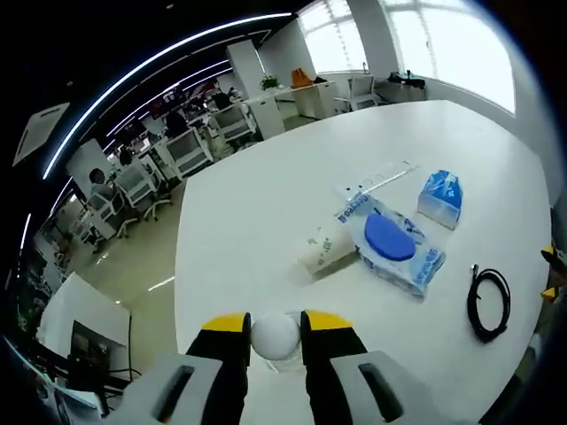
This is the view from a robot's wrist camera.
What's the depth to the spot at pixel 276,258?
around 1.2 ft
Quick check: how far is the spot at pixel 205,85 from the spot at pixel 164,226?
around 13.8 ft
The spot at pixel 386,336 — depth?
around 0.7 ft
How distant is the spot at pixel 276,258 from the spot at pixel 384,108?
around 3.6 ft
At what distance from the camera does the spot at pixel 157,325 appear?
around 4.0 ft
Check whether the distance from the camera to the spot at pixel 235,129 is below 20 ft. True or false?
true
